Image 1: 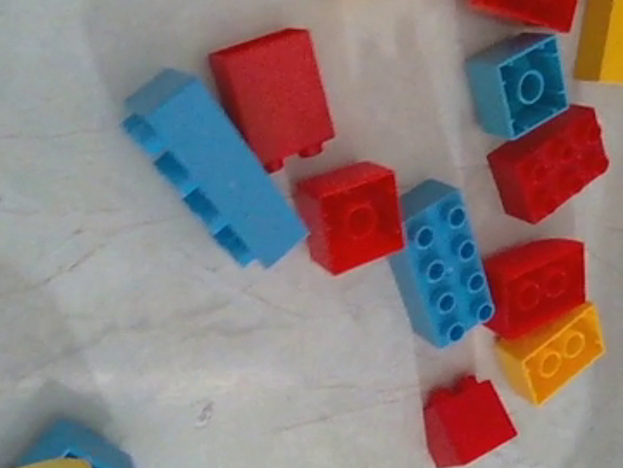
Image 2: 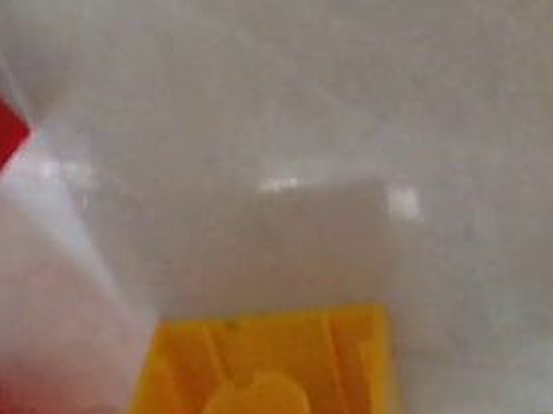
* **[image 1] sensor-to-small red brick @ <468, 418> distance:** 30.4 centimetres
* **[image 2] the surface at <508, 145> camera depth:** 8.7 centimetres
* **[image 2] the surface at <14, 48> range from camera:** 8.8 centimetres
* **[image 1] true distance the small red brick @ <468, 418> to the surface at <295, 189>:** 13.6 centimetres
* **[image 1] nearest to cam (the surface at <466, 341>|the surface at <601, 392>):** the surface at <466, 341>
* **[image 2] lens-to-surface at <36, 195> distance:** 9.9 centimetres
